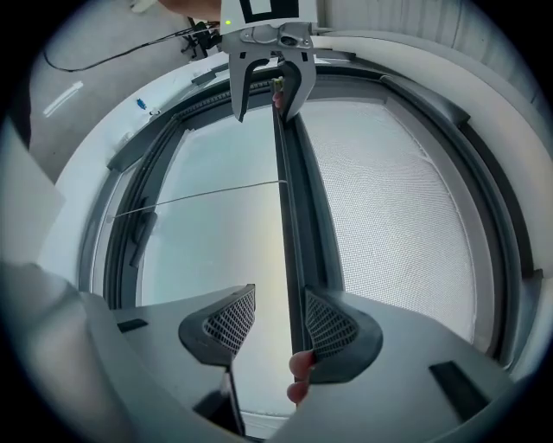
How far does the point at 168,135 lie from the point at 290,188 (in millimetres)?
493

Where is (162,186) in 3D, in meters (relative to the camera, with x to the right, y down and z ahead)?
(-0.338, -0.104, 0.300)

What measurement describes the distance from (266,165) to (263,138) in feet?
0.333

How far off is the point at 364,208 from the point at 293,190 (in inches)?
5.27

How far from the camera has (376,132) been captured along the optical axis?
0.247m

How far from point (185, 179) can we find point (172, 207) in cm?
8.0

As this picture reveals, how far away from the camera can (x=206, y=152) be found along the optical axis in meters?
0.313

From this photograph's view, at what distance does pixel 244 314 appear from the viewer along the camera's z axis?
0.086 m

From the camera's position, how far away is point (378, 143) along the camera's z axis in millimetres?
234

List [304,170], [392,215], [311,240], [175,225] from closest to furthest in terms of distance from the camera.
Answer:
[311,240] → [304,170] → [392,215] → [175,225]

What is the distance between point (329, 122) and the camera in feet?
0.920

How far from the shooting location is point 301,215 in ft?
0.419

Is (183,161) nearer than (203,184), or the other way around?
(203,184)

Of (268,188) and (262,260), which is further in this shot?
(268,188)

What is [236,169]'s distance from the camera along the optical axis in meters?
0.264

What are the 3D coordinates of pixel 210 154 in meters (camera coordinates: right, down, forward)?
(-0.184, -0.182, 0.305)

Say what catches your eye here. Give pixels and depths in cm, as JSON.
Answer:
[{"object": "bar", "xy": [290, 200], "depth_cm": 13.3}]

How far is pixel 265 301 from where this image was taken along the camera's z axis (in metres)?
0.165
